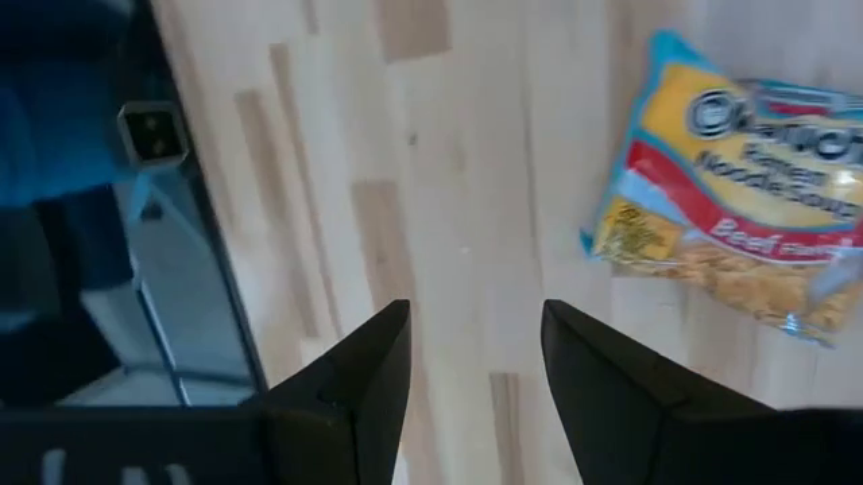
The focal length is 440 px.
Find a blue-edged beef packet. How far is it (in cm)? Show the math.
Position in the image: (735, 202)
Endpoints: (710, 292), (786, 83)
Span in pixels = sqrt((786 - 710)**2 + (292 - 83)**2) = 222 px
Actual span ~ 10.5 cm
Depth = focal length * actual span / span in pixels = 440 * 10.5 / 222 = 20.8 cm
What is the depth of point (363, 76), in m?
0.284
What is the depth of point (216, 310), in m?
0.417
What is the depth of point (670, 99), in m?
0.204
